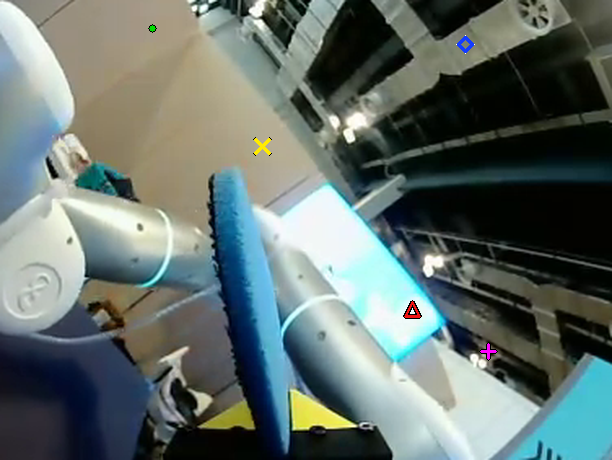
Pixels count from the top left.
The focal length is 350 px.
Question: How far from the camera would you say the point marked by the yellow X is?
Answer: ~2.25 m

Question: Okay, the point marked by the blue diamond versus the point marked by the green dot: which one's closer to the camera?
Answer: the point marked by the green dot

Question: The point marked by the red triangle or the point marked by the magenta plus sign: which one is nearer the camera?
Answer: the point marked by the red triangle

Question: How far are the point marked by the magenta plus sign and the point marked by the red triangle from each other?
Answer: ~7.60 m

